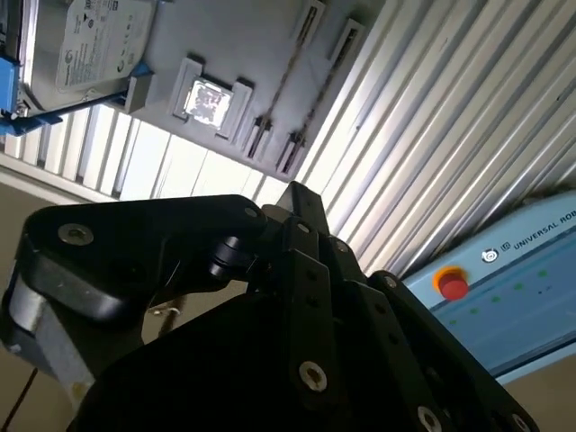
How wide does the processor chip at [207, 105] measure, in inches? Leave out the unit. 1.4
